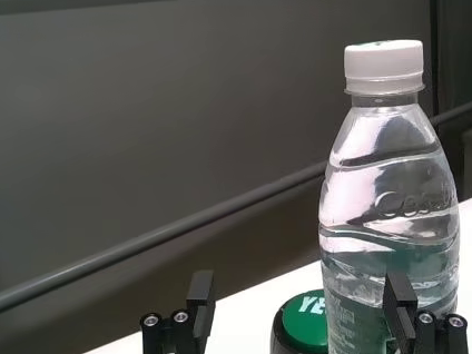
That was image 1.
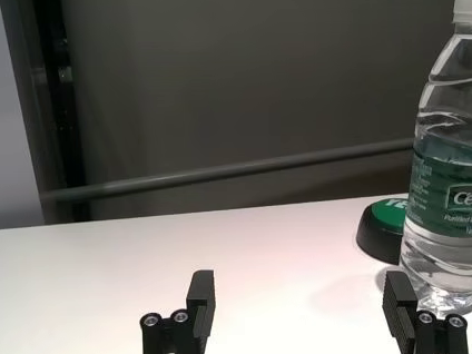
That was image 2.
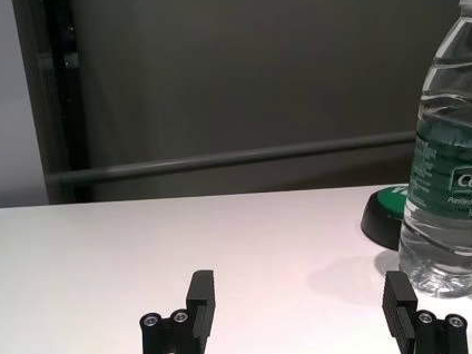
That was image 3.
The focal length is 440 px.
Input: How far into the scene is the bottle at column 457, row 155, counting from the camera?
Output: about 26.7 centimeters
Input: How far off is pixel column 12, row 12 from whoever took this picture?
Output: about 42.3 centimeters
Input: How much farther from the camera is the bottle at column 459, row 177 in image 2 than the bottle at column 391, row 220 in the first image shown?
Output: 10.0 centimeters
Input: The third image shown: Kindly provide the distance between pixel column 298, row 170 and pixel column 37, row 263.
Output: about 71.8 centimeters
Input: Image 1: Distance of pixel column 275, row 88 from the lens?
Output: about 92.2 centimeters
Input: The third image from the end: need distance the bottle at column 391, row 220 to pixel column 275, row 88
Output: about 78.5 centimeters
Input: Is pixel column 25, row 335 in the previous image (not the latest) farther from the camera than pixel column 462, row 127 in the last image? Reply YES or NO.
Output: YES
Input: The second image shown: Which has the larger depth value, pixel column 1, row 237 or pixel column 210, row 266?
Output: pixel column 1, row 237
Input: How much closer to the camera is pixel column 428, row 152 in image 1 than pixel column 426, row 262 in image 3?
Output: 13.3 centimeters
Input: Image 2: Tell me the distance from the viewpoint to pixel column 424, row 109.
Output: about 27.3 centimeters
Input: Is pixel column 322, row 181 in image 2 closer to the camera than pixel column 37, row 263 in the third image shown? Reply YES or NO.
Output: NO
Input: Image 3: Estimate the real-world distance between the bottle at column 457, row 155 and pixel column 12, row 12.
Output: about 40.8 centimeters
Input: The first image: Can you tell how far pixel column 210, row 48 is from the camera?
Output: about 82.2 centimeters
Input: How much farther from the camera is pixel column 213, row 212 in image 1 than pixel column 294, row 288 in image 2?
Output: 34.4 centimeters
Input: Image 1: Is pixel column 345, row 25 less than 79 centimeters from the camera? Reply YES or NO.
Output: NO
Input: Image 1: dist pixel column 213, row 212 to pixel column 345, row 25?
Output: about 58.8 centimeters
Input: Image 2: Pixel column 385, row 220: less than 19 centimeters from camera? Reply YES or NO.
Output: NO
